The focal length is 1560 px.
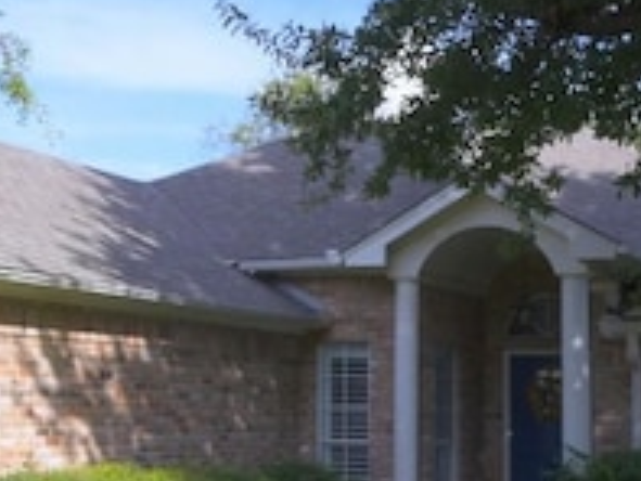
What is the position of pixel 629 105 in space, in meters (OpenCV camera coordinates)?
(2.28, -1.01, 11.74)

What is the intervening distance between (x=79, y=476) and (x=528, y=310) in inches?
319

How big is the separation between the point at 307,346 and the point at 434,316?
1462 millimetres

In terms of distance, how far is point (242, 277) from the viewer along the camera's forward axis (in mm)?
17150

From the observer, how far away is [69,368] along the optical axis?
13581 mm

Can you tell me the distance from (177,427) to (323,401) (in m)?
2.55

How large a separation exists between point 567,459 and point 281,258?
154 inches

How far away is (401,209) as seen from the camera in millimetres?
17866

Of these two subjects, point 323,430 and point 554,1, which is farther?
point 323,430

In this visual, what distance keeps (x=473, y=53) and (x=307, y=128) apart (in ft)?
4.72

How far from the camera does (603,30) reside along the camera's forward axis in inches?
436

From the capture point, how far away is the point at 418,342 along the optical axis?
1651 centimetres

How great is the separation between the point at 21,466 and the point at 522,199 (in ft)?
15.3

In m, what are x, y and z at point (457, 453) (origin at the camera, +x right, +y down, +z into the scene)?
(1.56, 2.46, 18.32)

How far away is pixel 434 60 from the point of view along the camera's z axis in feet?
37.7

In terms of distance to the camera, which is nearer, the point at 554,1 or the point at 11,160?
the point at 554,1

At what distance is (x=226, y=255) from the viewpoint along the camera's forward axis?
1764cm

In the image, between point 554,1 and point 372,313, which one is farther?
point 372,313

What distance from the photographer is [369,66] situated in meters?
11.7

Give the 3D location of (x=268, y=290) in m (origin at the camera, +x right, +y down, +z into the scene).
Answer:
(-0.58, 0.55, 17.19)

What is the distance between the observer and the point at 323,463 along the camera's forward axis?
678 inches
